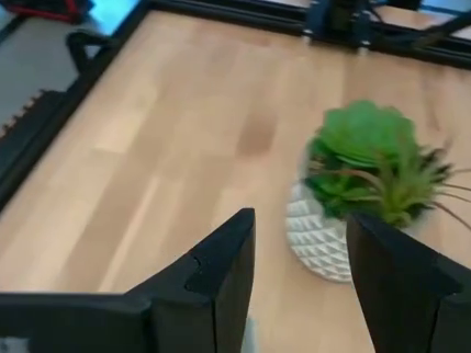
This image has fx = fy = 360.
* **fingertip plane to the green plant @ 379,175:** 7.1 in.
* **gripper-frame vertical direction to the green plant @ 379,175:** Down.
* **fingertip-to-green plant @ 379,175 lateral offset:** 3.3 in right.
